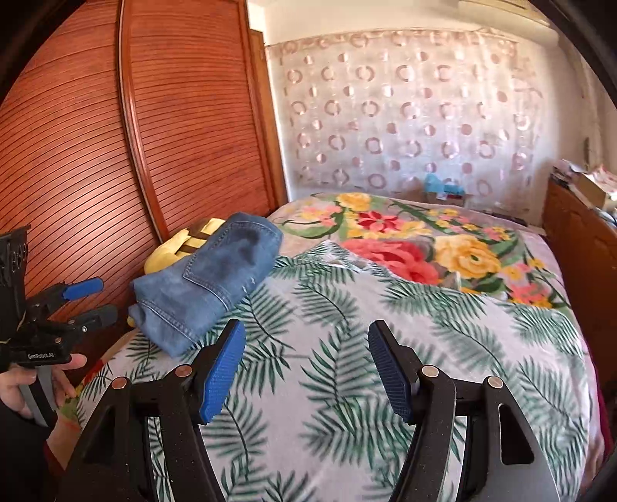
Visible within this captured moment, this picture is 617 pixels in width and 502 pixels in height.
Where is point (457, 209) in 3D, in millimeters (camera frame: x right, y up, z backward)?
(883, 325, -1165)

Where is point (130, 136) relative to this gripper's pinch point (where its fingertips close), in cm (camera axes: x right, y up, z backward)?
(-53.6, 43.3, -38.5)

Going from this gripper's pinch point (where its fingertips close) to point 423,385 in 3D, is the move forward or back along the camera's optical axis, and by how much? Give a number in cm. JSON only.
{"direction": "back", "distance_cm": 5.6}

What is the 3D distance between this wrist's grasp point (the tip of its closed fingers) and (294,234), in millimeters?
921

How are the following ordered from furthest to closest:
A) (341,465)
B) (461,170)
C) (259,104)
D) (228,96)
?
(461,170)
(259,104)
(228,96)
(341,465)

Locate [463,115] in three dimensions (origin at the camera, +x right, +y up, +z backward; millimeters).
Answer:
(1199, 1127, -1256)

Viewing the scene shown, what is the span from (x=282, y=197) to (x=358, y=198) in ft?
1.461

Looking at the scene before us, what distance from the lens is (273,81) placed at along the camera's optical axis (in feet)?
5.564

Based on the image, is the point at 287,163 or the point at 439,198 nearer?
the point at 439,198

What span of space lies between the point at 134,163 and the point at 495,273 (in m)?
1.337

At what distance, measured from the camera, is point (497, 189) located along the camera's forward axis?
4.630 feet

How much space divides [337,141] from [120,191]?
175.0 cm

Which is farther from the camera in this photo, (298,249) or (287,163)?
(287,163)

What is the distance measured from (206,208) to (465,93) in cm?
192.2

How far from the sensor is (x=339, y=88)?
5.077 ft

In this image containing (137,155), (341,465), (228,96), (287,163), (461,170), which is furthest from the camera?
(287,163)

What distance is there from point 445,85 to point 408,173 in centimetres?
83.2

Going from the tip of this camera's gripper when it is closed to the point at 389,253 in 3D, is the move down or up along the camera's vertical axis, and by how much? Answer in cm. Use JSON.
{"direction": "up", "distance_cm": 8.4}

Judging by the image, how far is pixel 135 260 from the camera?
0.652 meters

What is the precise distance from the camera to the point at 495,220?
3.373 ft

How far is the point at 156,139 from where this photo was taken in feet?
1.966

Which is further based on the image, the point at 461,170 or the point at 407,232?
the point at 461,170

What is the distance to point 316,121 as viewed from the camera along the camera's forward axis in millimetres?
1808

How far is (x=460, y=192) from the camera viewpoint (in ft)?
5.052

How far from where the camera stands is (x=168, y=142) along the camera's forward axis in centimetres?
64.4

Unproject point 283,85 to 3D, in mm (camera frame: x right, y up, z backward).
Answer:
(-189, 1586, -1698)

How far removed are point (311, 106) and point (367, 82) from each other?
0.537 meters
